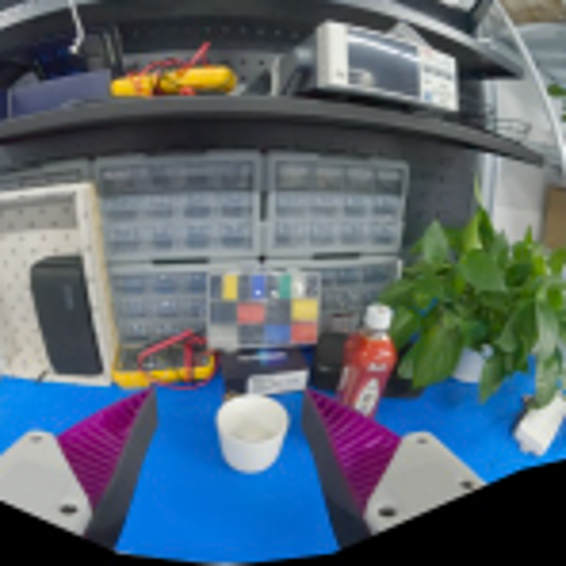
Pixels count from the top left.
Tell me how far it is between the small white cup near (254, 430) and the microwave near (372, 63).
approx 19.5 inches
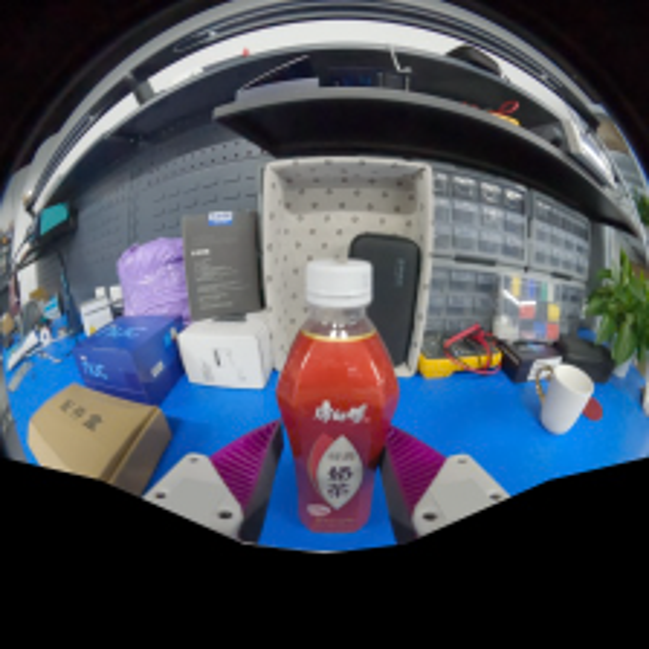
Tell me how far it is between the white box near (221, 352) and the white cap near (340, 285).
approx 12.9 inches
